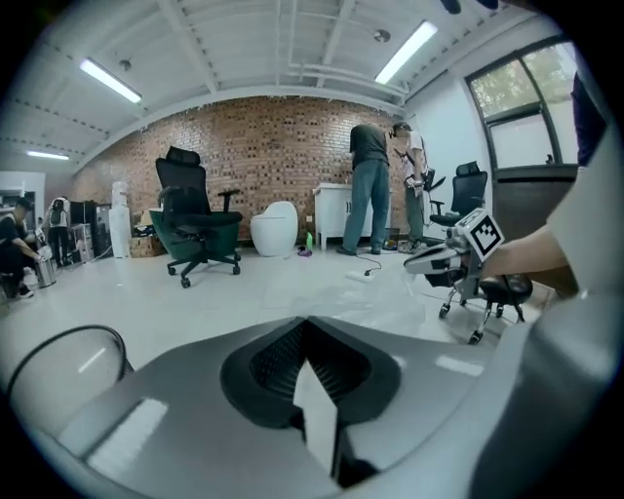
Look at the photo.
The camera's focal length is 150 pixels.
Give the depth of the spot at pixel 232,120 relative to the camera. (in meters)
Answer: Maybe 1.676 meters.
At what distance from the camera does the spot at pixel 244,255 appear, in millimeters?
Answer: About 1597 millimeters from the camera.
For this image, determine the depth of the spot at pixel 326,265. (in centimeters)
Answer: Maybe 121.6 centimeters.
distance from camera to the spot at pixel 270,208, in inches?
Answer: I'd say 69.6 inches.
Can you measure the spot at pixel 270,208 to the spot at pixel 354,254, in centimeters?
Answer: My estimate is 114.0 centimeters.
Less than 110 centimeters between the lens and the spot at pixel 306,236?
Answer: Nope
